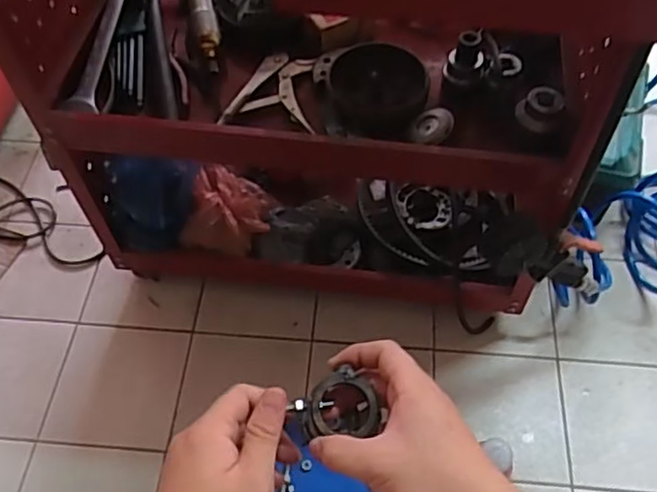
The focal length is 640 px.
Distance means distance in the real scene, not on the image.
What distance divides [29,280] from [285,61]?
24.90 inches

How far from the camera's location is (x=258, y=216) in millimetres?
1060

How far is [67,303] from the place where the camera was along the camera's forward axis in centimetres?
113.7

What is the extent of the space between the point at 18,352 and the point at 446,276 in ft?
2.376

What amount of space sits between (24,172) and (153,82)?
613 millimetres

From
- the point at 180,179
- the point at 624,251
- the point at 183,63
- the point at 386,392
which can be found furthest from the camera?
the point at 624,251

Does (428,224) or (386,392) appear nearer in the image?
(386,392)

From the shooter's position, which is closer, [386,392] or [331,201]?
[386,392]

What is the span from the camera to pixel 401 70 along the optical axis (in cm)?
88.6

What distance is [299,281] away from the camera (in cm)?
106.1

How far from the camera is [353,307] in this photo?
1.114m

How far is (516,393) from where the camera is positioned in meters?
1.025

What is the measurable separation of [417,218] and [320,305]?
0.744ft

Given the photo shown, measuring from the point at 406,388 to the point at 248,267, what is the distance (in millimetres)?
669

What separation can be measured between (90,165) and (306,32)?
386 millimetres

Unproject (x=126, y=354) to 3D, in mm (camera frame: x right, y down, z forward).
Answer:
(-342, 183, 1085)

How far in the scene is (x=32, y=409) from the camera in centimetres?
102.2

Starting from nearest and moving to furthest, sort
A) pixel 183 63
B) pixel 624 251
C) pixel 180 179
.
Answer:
1. pixel 183 63
2. pixel 180 179
3. pixel 624 251

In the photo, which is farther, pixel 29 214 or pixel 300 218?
pixel 29 214

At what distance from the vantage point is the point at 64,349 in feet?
3.551

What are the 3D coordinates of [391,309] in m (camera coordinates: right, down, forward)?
(0.109, 0.110, 1.108)

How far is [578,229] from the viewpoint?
1.028 meters

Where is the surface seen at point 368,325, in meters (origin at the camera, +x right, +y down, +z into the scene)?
(0.069, 0.136, 1.093)
